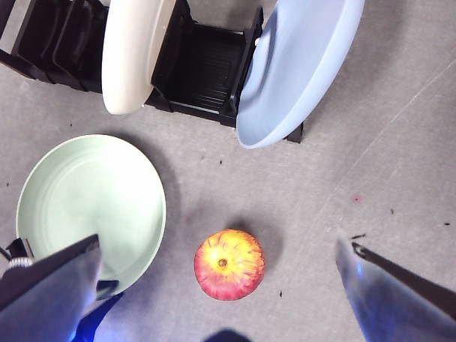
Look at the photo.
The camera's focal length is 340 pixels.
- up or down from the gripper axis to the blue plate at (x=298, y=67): Up.
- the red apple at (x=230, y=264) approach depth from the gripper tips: 16.0 centimetres.
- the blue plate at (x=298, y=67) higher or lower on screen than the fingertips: Higher.
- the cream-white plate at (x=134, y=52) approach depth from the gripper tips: 18.1 centimetres.
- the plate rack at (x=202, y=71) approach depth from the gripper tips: 32.8 centimetres.
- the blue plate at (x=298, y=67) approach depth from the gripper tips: 22.2 centimetres.
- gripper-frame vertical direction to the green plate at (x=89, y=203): Down.
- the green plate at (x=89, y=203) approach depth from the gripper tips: 27.7 centimetres.
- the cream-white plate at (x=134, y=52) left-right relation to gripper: Left.
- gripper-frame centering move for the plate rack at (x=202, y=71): 2.4 centimetres to the left, 4.5 centimetres up.
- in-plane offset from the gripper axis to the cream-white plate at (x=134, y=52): 7.1 centimetres to the left, 6.8 centimetres up.
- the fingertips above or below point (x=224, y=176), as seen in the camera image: Below.
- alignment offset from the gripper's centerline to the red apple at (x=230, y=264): 0.9 centimetres to the right, 12.3 centimetres down.
